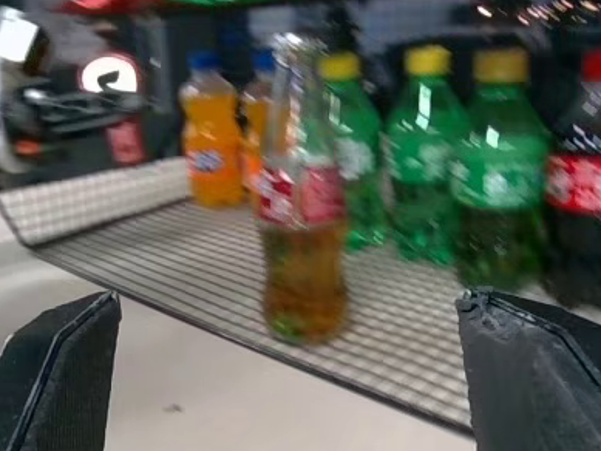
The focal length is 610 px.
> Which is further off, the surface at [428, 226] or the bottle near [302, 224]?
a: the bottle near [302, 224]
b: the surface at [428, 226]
b
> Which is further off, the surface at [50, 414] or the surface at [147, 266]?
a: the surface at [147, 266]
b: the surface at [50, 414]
a
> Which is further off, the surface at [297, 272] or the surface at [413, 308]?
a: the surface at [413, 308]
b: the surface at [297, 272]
a
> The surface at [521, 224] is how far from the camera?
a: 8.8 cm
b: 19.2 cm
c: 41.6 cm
c
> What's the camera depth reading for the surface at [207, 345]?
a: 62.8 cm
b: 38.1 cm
b
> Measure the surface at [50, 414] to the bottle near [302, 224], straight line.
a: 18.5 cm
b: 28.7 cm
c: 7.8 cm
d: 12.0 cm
b
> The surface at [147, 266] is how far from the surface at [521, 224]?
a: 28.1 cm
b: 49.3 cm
a
